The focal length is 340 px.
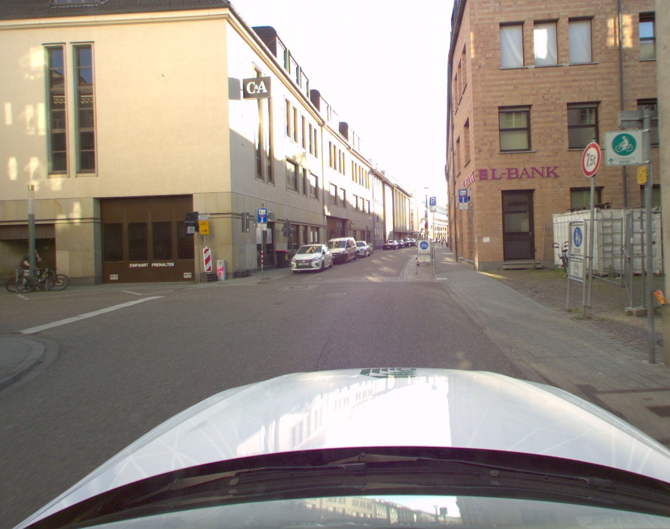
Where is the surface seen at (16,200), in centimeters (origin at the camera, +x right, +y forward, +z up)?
(-1489, 1858, 315)

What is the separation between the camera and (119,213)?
1819 cm

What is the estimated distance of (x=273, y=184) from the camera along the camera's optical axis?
21.0 metres

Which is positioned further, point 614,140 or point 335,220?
point 335,220

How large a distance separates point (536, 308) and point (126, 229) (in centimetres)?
1836

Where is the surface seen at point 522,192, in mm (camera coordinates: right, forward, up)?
(8531, 14336, 3222)

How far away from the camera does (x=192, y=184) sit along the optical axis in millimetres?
16885

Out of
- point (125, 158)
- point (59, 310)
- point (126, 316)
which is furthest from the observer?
point (125, 158)

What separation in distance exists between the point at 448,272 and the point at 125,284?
15190 mm

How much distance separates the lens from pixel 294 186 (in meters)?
25.1

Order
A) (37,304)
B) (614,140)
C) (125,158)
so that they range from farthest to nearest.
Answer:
1. (125,158)
2. (37,304)
3. (614,140)

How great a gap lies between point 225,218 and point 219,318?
32.8 feet

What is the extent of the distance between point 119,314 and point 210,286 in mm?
5041

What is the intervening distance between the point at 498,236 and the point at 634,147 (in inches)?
452

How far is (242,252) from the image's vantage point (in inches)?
693

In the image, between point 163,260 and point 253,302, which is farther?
point 163,260

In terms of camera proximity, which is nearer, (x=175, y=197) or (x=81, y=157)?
(x=175, y=197)

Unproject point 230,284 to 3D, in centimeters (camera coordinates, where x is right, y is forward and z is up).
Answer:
(-408, 1476, -74)

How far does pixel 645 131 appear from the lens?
3472 millimetres

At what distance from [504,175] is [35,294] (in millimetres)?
19791

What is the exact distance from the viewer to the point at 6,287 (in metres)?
16.3

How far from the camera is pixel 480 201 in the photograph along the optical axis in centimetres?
1447

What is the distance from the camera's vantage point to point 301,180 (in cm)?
2573
